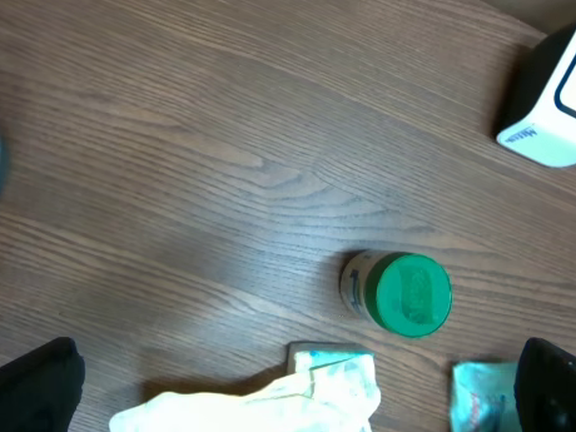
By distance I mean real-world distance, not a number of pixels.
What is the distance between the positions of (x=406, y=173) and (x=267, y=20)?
20.2cm

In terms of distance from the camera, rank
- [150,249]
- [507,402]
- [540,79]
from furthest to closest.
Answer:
[540,79], [150,249], [507,402]

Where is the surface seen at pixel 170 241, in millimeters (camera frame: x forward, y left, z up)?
(361, 105, -22)

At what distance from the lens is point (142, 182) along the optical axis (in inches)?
14.14

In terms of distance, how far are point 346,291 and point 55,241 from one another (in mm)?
257

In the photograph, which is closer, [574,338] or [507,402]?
[507,402]

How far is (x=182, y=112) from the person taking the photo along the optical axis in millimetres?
370

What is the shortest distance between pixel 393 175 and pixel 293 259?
13.2 cm

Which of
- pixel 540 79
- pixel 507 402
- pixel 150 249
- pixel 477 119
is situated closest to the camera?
pixel 507 402

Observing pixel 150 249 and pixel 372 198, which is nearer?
pixel 150 249

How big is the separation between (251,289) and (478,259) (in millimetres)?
238

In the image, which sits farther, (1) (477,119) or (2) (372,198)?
(1) (477,119)

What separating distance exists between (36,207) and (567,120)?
48.0cm

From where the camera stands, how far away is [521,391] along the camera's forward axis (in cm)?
7.9

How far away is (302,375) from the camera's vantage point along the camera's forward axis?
34.9 cm

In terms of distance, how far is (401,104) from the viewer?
0.415 meters

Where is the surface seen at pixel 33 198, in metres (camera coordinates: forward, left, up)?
(0.340, 0.217, 0.015)

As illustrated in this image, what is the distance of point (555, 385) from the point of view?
71 mm

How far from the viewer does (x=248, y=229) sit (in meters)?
0.376

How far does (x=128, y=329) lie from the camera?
0.350 meters

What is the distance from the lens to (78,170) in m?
0.348

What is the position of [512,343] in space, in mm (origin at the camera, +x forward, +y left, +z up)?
(425, -235, -134)

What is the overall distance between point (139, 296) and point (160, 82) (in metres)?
0.193
